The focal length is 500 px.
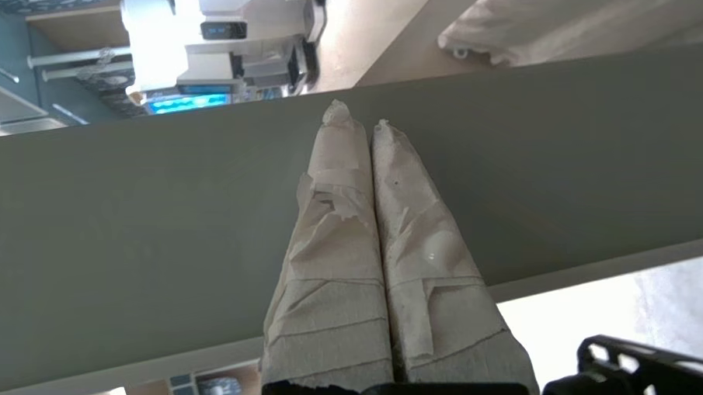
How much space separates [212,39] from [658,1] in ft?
3.483

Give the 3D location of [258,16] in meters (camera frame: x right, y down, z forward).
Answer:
(-0.266, -0.514, 1.396)

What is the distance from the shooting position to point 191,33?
1.421m

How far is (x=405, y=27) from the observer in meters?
0.836

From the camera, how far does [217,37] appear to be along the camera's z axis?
1.380 meters

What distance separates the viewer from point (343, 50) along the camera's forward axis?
4.096 feet

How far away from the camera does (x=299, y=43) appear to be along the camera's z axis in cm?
157.3

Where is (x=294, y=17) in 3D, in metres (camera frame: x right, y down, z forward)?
(-0.169, -0.532, 1.458)

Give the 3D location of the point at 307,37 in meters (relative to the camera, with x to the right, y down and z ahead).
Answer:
(-0.135, -0.491, 1.520)

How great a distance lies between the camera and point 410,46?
90.9 cm

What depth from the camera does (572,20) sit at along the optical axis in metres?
1.123

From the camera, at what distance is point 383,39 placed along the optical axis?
0.961 meters

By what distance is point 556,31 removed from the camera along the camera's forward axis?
1.188 meters
